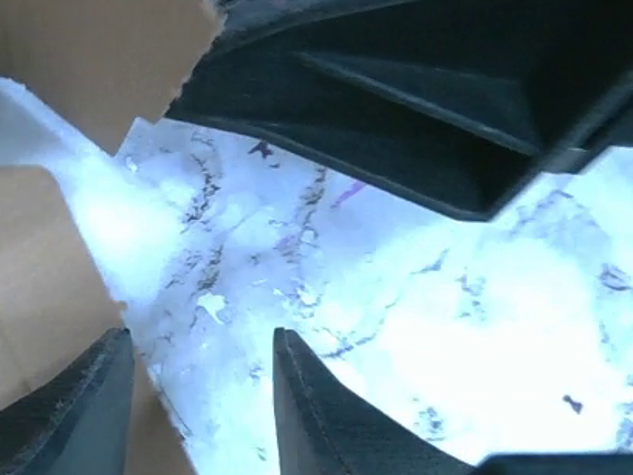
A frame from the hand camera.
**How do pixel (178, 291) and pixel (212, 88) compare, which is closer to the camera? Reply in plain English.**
Pixel (212, 88) is nearer.

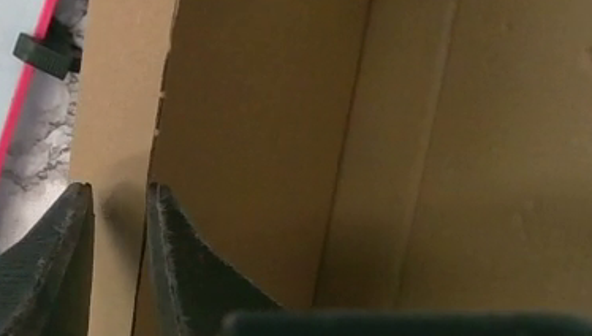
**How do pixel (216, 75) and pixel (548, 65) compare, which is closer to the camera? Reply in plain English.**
Pixel (216, 75) is nearer.

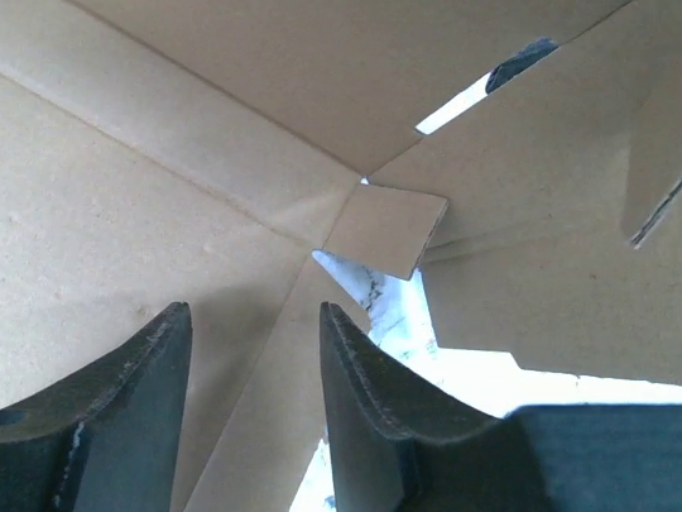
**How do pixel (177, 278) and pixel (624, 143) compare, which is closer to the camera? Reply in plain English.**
Pixel (624, 143) is nearer.

